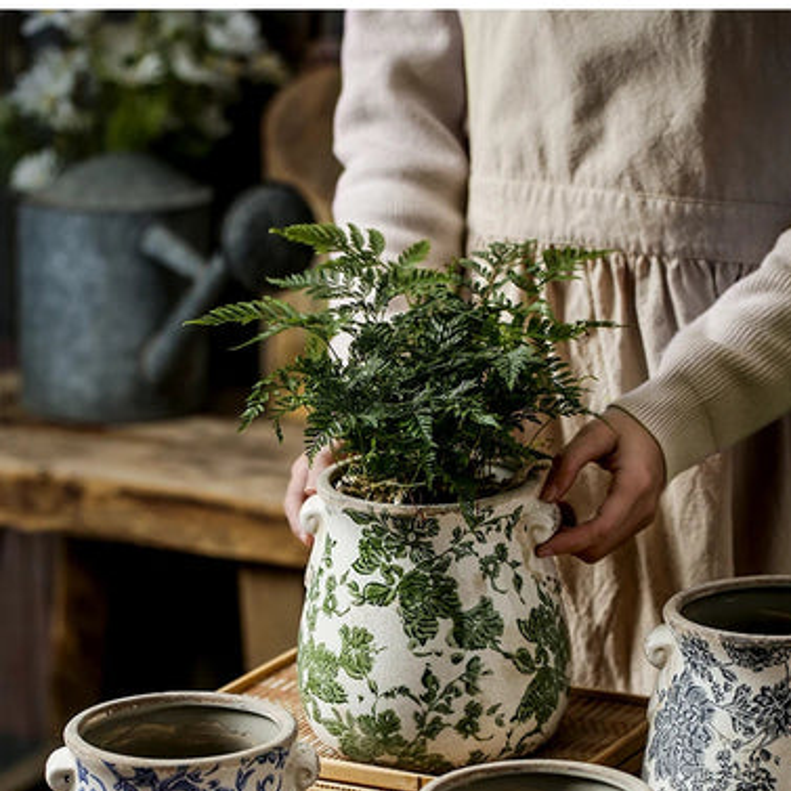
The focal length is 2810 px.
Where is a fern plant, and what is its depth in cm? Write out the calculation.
Position in the image: (420, 359)
Endpoints: (198, 322), (580, 385)
Apparent size = √((580 - 198)² + (385 - 322)²) = 387 px
Real size ≈ 23.6 cm
Depth = focal length · real size / apparent size = 2810 · 23.6 / 387 = 171.4 cm
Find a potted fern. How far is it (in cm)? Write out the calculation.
Position in the image: (424, 494)
Endpoints: (412, 246), (441, 766)
Apparent size = √((441 - 412)² + (766 - 246)²) = 521 px
Real size ≈ 31.8 cm
Depth = focal length · real size / apparent size = 2810 · 31.8 / 521 = 171.5 cm
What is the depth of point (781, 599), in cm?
176.7
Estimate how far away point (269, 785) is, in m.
1.609
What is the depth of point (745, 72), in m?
2.053
